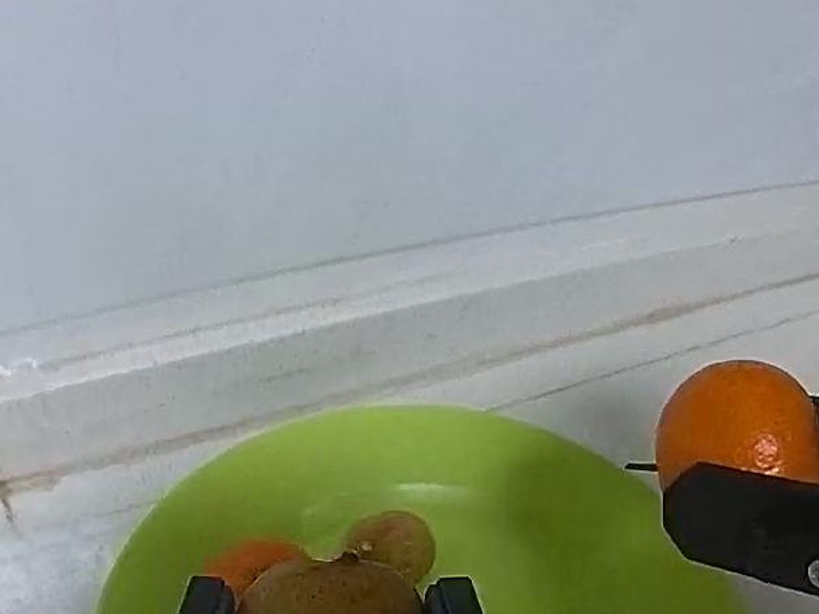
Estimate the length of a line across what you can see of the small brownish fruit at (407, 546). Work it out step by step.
Actual size: about 2.9 cm
Edge pixels: (358, 521), (435, 560)
Size in the image = sqrt((435 - 358)^2 + (560 - 521)^2) = 86 px
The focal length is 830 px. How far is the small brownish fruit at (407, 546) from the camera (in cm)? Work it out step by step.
Distance = focal length * actual size / size in the image = 830 * 2.9 / 86 = 28.0 cm
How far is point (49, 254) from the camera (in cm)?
28.2
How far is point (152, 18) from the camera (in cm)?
24.2
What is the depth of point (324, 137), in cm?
29.6
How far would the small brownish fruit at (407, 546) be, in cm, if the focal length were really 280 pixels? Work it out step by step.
Distance = focal length * actual size / size in the image = 280 * 2.9 / 86 = 9.4 cm
